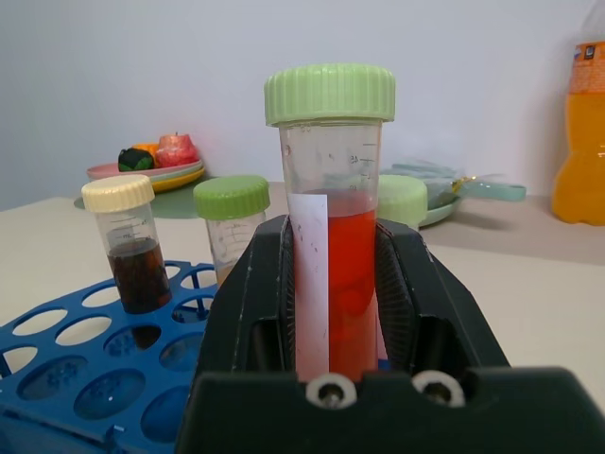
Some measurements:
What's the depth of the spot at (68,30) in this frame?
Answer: 767 mm
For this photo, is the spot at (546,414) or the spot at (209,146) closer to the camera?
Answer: the spot at (546,414)
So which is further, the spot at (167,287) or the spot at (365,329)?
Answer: the spot at (167,287)
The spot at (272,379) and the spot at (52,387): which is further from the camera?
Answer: the spot at (52,387)
